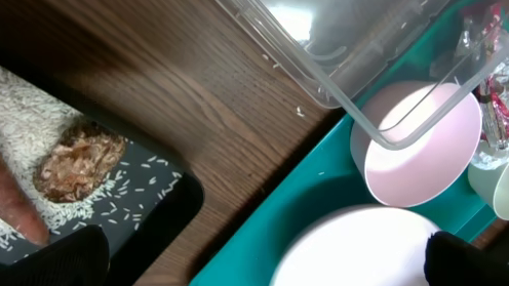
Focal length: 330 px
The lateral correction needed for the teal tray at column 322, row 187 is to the right.
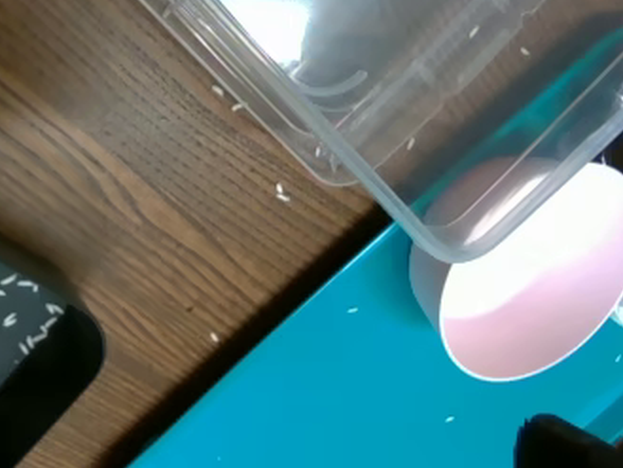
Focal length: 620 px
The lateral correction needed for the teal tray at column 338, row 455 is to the right.
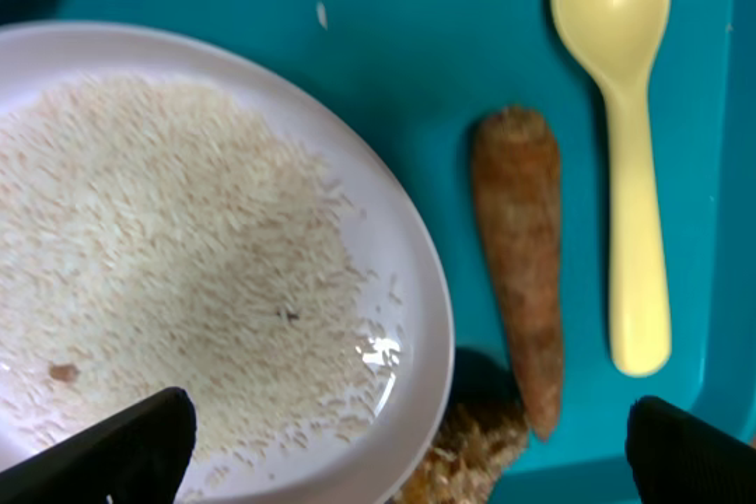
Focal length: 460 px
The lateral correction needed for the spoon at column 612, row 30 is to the right.
